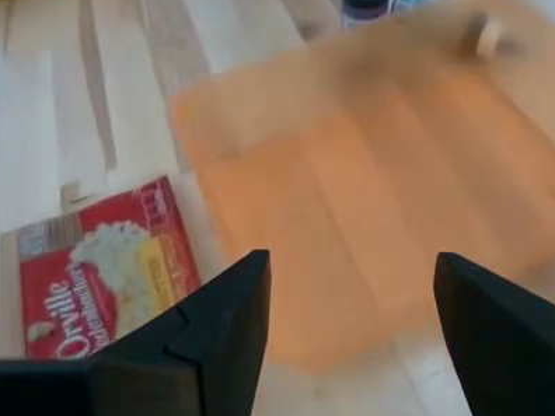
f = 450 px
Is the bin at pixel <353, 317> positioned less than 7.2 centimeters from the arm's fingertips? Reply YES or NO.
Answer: NO
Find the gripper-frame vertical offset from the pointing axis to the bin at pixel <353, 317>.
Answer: 10.6 centimeters down
